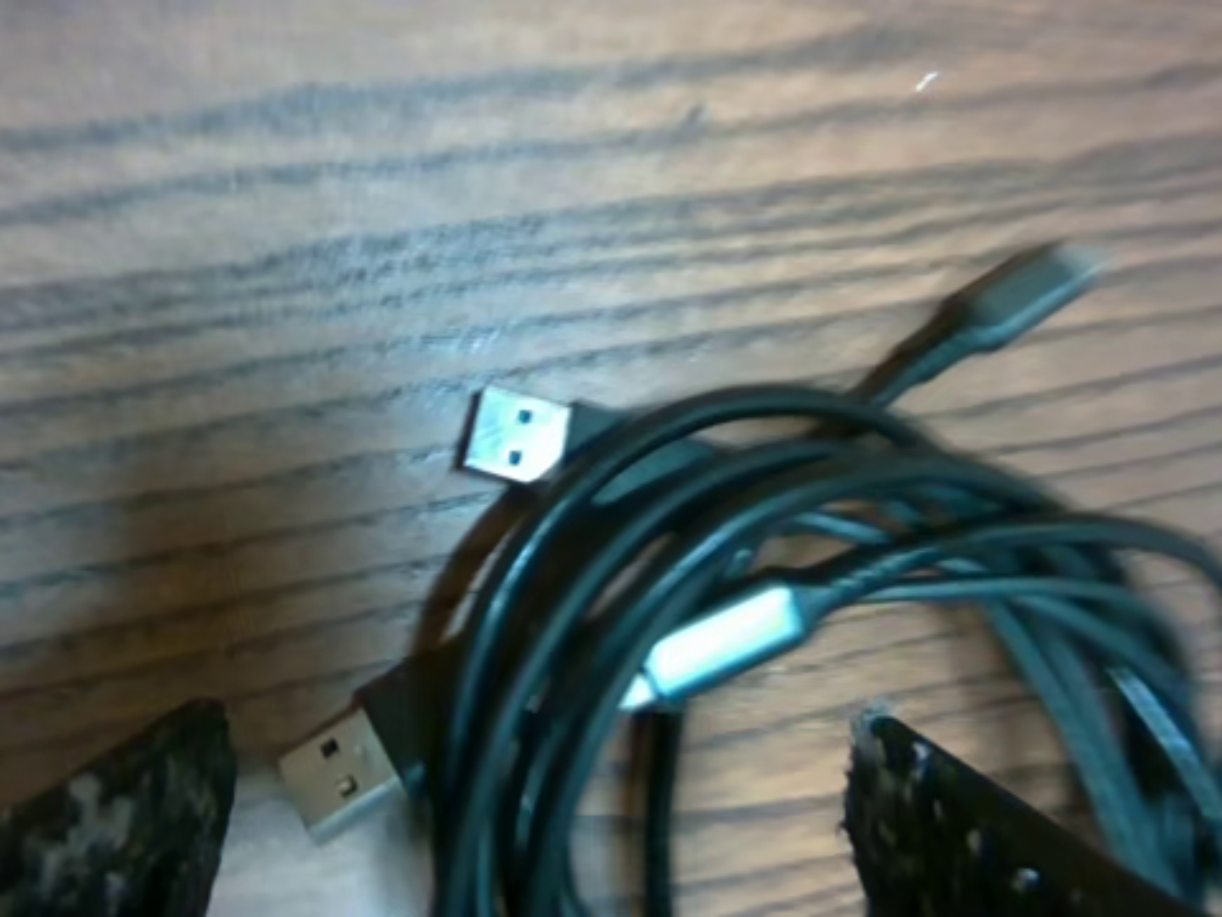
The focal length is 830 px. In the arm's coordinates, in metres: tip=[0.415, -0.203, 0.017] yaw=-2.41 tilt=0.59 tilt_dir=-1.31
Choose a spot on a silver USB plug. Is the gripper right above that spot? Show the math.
Silver USB plug: pixel (518, 421)
Going straight down, the gripper lands at: (532, 742)
Error right in the image ≈ 0.001 m
Error up in the image ≈ 0.040 m
Image right, in the arm's axes = (cos(yaw), sin(yaw)) = (cos(-2.41), sin(-2.41)) = (-0.744, -0.668)
Image up, in the arm's axes = (-sin(yaw), cos(yaw)) = (0.668, -0.744)
Move = error right × image right + error up × image up = 0.001 × (-0.744, -0.668) + 0.040 × (0.668, -0.744) = (0.026, -0.030) m
Goal = tip + move = (0.415, -0.203) + (0.026, -0.030) = (0.441, -0.233) m
Distance to move = √(0.026² + (-0.030)²) = 0.040 m
Lined up (within 0.02 m)? 0.040 ≥ 0.02, so no
